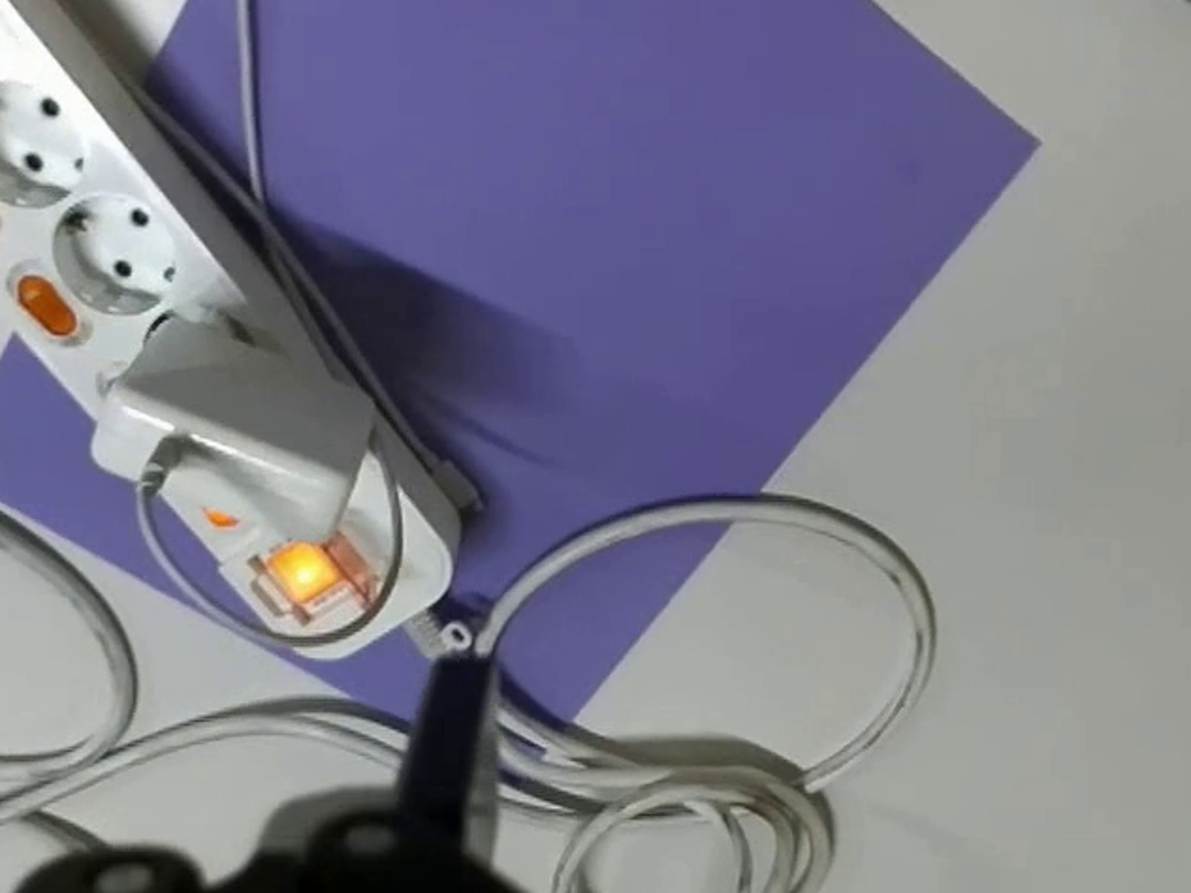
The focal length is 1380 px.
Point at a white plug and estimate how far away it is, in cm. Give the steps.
Position in the image: (228, 427)
Edges: (113, 383), (346, 505)
Apparent size = √((346 − 113)² + (505 − 383)²) = 263 px
True size ≈ 7.3 cm
Depth = focal length × true size / apparent size = 1380 × 7.3 / 263 = 38.3 cm
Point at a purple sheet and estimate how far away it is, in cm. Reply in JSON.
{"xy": [638, 173], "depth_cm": 47.4}
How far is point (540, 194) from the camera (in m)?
0.477
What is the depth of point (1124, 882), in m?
0.623
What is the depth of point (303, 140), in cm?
46.7
